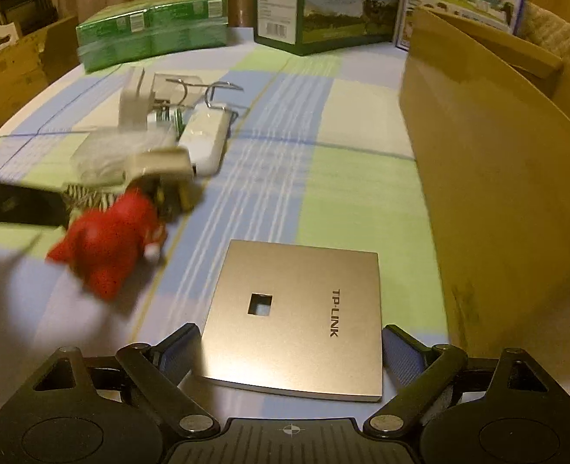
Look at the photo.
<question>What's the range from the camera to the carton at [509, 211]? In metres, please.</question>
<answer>0.110 m</answer>
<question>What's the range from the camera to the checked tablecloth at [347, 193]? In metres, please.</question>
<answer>0.240 m</answer>
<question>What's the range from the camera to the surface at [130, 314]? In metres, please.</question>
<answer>0.165 m</answer>
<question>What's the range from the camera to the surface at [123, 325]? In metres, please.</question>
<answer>0.159 m</answer>
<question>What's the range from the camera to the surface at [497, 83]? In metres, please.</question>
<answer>0.116 m</answer>
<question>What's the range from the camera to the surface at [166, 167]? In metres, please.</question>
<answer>0.198 m</answer>
